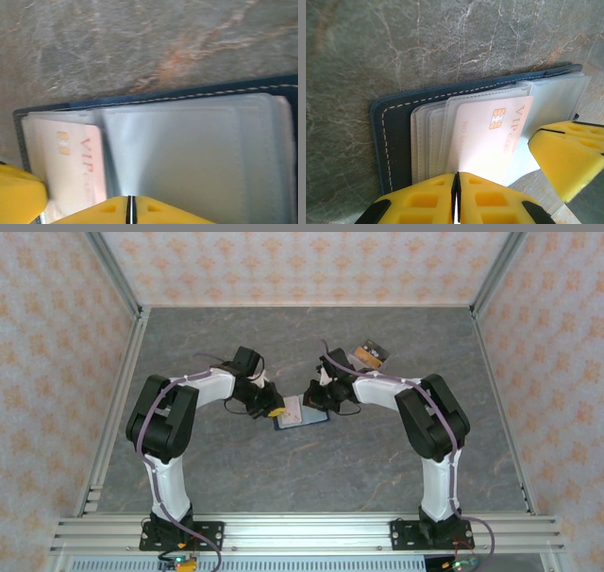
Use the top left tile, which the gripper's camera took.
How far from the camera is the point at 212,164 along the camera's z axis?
0.081 m

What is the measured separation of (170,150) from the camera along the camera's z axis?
3.50 inches

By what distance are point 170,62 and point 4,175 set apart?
0.347 feet

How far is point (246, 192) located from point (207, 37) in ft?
0.163

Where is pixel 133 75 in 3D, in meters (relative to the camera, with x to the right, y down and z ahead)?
(-0.006, -0.014, 0.096)

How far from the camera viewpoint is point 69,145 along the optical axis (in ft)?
0.377

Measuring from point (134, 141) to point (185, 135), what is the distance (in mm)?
22

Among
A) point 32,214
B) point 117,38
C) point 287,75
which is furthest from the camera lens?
point 32,214

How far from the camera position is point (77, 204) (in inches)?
4.66

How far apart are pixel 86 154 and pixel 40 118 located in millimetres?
41

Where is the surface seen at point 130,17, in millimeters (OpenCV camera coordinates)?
(-7, -36, 91)

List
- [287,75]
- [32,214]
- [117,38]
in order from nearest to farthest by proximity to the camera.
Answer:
[287,75] < [117,38] < [32,214]

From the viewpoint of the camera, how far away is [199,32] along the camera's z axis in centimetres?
7.8

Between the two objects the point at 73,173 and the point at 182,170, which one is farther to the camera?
the point at 73,173

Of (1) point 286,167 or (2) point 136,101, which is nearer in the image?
(1) point 286,167

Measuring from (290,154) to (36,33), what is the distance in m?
0.126

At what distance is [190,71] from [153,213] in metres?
0.047

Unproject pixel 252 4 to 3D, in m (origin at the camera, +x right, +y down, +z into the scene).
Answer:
(0.028, -0.030, 0.069)

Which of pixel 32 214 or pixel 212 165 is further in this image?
pixel 32 214

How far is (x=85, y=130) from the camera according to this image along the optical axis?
10.6 cm

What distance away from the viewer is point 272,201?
0.073 m

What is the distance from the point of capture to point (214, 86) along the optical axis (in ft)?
0.260

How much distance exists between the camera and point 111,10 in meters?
0.096
